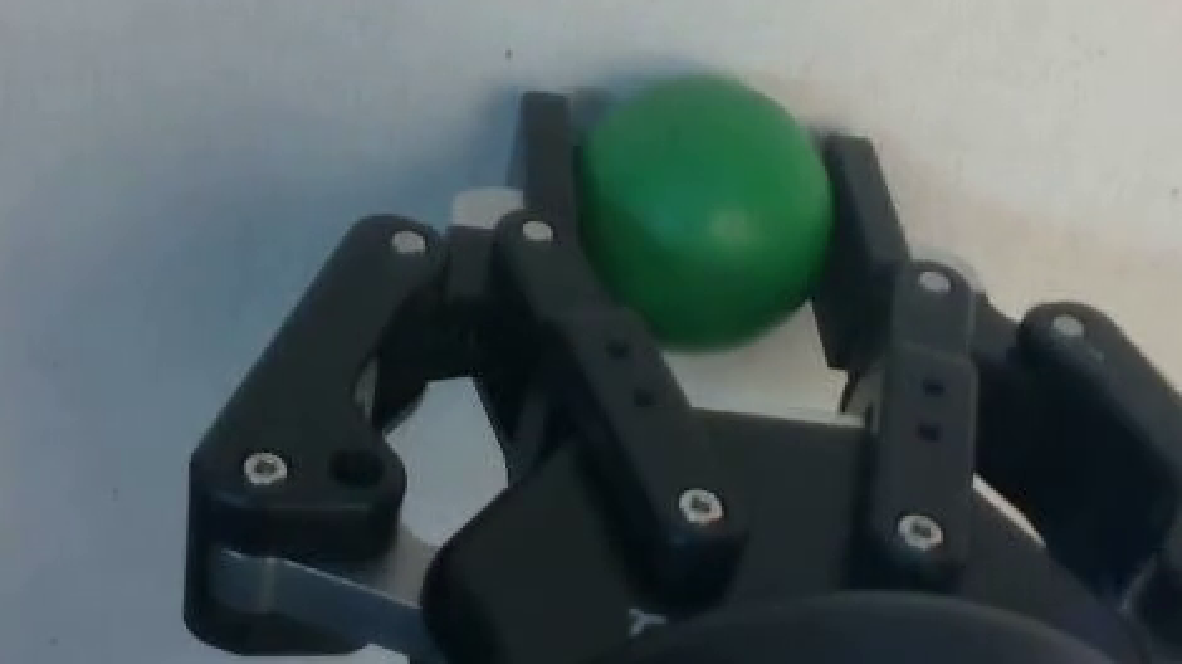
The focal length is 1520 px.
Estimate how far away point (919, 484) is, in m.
0.149
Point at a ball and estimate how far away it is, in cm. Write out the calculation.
Pixel: (700, 210)
Edge pixels: (706, 74), (706, 350)
Size in the image = 350 - 74 = 276 px
Actual size ≈ 4.3 cm
Distance = focal length × actual size / size in the image = 1520 × 4.3 / 276 = 23.7 cm
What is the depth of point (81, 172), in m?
0.267
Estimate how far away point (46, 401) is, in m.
0.303
